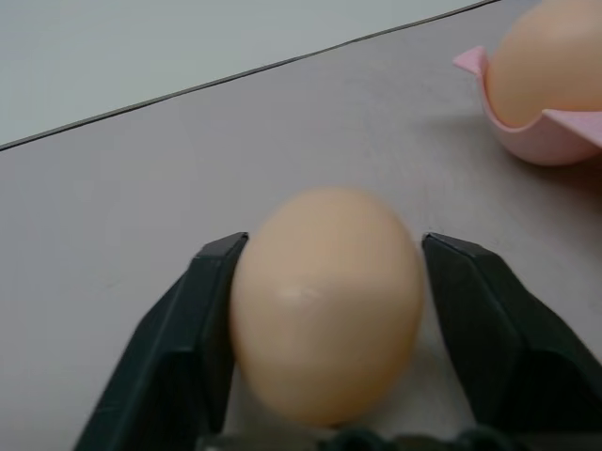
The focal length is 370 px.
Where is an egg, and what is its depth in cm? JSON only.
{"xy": [326, 293], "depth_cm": 6.6}
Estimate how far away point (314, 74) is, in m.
0.161
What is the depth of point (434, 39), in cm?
16.9
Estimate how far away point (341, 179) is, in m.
0.119
